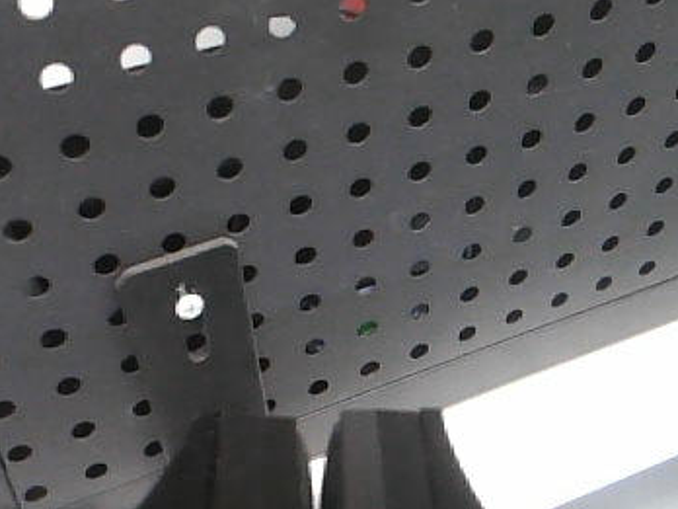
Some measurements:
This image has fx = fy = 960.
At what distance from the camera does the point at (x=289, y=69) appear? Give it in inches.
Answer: 8.1 in.
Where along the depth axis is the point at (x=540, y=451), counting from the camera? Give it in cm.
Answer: 29.3 cm.
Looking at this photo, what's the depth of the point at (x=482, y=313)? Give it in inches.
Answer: 10.9 in.
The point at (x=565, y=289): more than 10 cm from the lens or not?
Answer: Yep.
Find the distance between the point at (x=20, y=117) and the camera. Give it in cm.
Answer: 18.8 cm.
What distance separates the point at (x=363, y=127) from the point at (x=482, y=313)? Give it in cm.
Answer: 7.7 cm.
